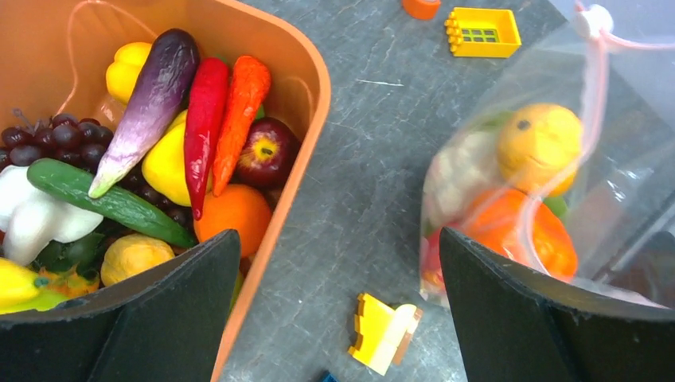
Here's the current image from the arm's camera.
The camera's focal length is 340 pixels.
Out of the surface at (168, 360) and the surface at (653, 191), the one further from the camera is the surface at (653, 191).
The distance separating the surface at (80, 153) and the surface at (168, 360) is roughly 0.313 m.
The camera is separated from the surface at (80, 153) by 0.316 m.
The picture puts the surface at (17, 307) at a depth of 0.198 m.
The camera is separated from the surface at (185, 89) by 0.321 m.
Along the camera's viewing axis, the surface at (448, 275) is 0.134 m out.
